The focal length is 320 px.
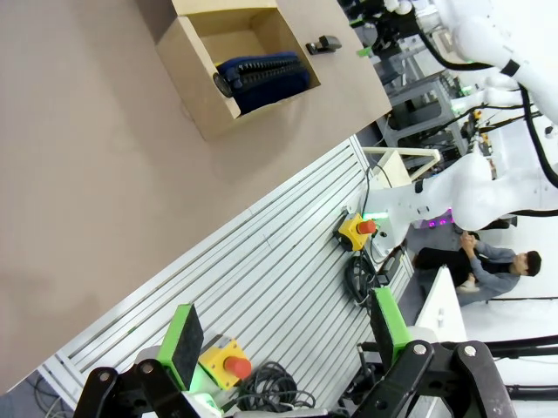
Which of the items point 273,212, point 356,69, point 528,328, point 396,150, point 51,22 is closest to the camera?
point 51,22

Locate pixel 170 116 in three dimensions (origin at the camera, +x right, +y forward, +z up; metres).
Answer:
(-0.166, 0.444, 0.147)

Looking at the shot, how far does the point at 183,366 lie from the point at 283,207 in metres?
0.66

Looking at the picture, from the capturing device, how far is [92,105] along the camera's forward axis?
36.3 cm

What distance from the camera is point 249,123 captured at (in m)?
0.55

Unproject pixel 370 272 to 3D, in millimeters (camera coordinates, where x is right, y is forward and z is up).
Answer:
(272, 914, -175)

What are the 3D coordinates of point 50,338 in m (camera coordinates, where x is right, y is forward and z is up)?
(-0.273, 0.285, -0.148)

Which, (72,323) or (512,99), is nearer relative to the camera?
(72,323)

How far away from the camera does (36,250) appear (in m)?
0.29

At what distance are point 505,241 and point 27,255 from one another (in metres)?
3.44

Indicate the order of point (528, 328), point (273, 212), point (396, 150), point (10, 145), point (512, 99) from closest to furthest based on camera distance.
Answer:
point (10, 145)
point (273, 212)
point (396, 150)
point (512, 99)
point (528, 328)

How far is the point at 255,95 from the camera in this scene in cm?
49.5

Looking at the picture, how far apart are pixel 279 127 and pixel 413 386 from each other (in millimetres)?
560

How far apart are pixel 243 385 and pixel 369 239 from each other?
556mm

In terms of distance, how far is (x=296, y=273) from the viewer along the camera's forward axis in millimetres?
753

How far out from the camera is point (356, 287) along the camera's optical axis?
2.789 feet

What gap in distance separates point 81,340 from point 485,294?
2.72 meters

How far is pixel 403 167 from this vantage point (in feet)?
4.46

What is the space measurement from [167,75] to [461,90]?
274.9 cm

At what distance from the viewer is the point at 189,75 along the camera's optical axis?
0.42m

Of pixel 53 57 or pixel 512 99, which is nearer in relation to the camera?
pixel 53 57

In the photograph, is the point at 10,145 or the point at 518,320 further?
the point at 518,320

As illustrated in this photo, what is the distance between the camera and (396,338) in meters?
0.10
